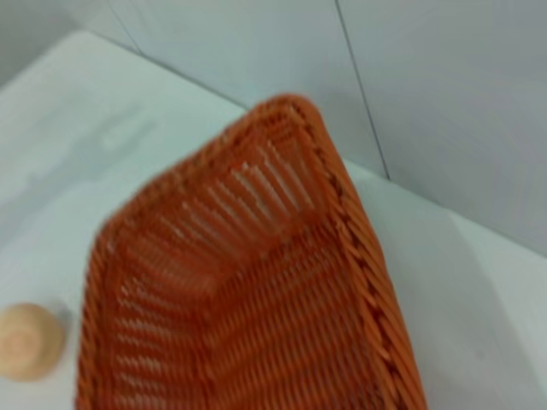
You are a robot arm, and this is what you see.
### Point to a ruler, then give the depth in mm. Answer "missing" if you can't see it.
missing

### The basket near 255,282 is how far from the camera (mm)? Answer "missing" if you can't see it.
390 millimetres

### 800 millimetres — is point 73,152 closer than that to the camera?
Yes

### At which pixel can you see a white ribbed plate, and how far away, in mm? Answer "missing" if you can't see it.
missing

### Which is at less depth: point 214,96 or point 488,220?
Point 488,220

